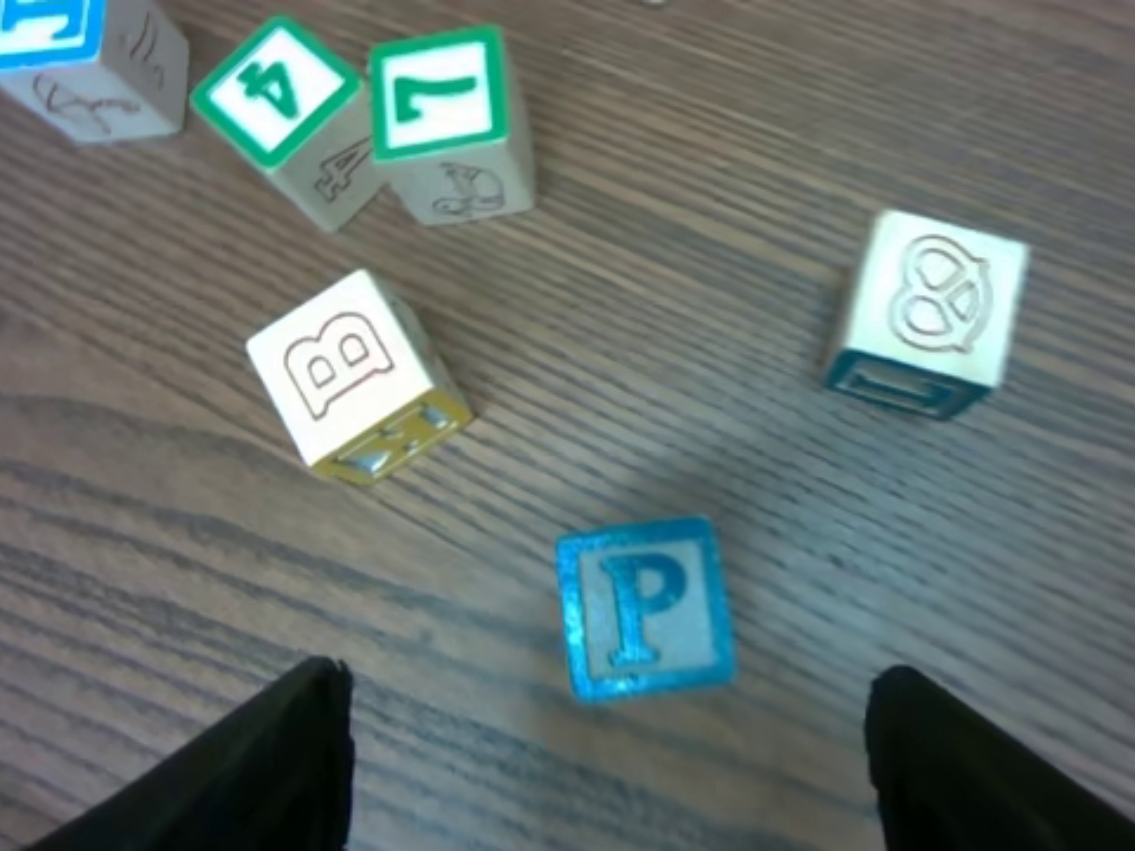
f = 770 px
Q1. Would it be false to say the green-faced cube seen at (284, 98) is to the left of the blue-faced cube seen at (641, 570) from the camera's view?
A1. no

Q2. If the wooden cube seen at (367, 400) were pushed straight away from the blue-faced cube seen at (641, 570), which way would it move from the camera's view, right or left?
A2. left

Q3. Trimming the image upward from its lower edge, which of the wooden cube seen at (367, 400) or the blue-faced cube seen at (641, 570) is the first to be trimmed off?
A3. the blue-faced cube

Q4. If you had to point to where the green-faced cube seen at (284, 98) is, would you point right or left of centre?
A4. left

